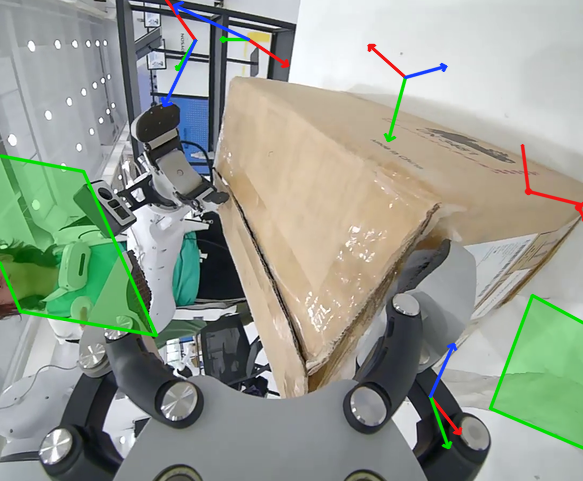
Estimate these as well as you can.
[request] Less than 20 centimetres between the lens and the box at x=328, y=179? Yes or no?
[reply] Yes.
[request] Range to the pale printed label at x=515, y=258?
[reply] Around 14.9 centimetres.
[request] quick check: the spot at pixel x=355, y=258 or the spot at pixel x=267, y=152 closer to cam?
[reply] The spot at pixel x=355, y=258.
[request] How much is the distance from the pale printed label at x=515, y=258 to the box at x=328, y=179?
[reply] Around 12.1 centimetres.
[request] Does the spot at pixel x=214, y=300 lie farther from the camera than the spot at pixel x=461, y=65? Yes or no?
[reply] Yes.
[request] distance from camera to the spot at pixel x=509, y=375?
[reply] Around 20.8 centimetres.
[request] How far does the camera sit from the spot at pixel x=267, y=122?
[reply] Around 20.5 centimetres.
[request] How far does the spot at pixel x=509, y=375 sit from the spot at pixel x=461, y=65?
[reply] Around 26.6 centimetres.
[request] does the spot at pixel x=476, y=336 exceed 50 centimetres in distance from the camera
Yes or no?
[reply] No.
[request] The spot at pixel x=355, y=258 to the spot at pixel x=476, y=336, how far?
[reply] Around 19.0 centimetres.
